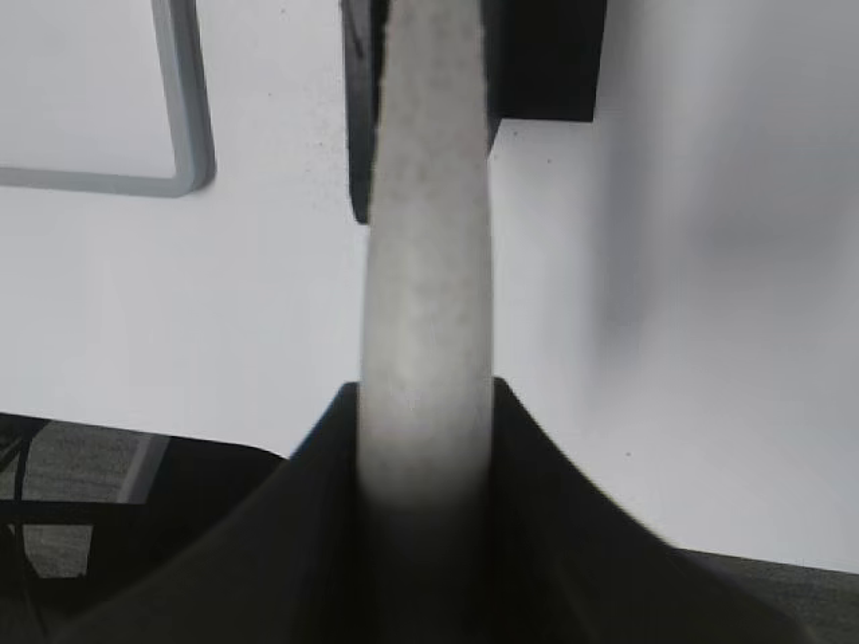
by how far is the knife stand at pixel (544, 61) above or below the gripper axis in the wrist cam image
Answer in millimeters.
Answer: Up by 55 millimeters.
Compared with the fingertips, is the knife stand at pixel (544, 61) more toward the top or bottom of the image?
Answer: Top.
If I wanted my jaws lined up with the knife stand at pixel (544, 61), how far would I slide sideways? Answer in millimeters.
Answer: Right by 40 millimeters.
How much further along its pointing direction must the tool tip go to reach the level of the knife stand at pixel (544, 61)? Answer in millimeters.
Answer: 120 millimeters.
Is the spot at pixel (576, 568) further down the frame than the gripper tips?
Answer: Yes.
